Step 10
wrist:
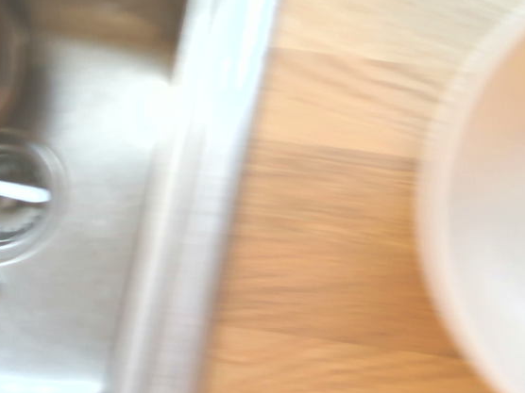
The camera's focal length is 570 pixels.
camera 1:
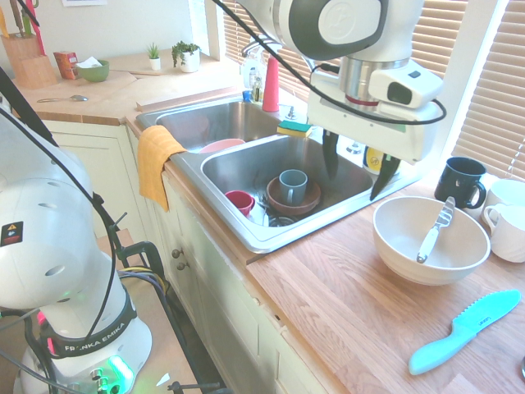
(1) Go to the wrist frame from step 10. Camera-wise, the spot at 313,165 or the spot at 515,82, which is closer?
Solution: the spot at 515,82
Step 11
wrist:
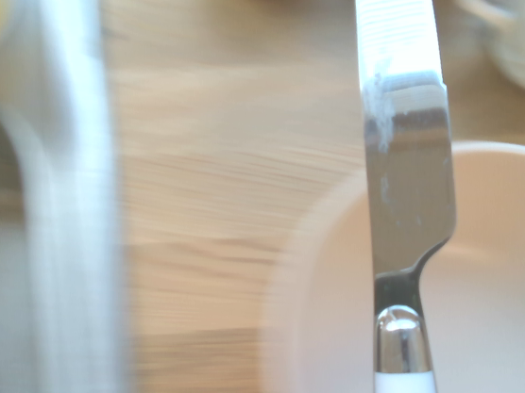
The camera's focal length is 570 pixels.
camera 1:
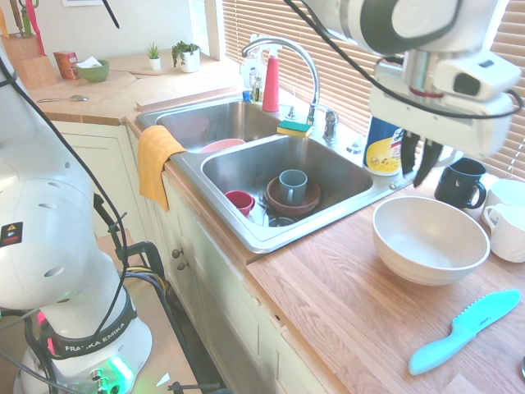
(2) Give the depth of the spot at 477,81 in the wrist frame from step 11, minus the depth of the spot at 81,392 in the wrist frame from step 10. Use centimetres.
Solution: -15.7 cm
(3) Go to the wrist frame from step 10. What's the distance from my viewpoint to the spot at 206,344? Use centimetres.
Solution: about 29.1 cm
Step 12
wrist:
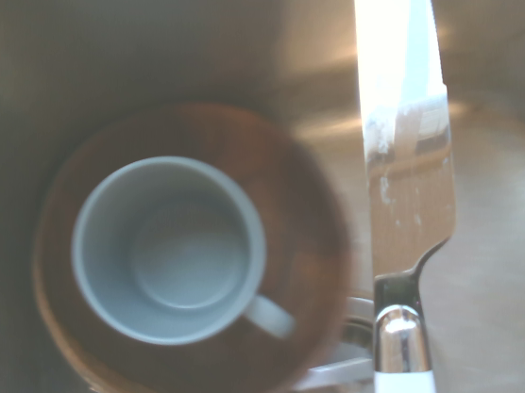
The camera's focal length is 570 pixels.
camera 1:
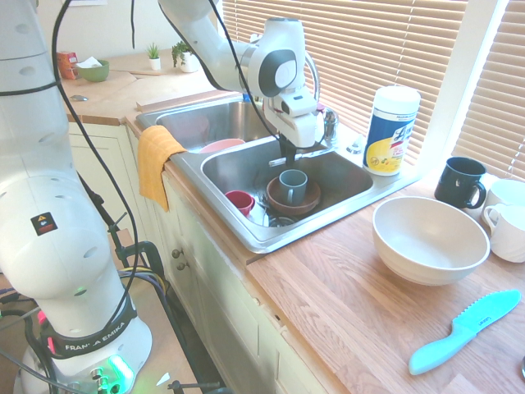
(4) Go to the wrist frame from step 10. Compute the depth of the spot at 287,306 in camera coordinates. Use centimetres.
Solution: about 29.3 cm
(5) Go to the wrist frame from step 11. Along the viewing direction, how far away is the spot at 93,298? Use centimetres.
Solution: about 31.2 cm
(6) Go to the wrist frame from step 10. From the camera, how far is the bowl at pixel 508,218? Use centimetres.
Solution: about 27.3 cm
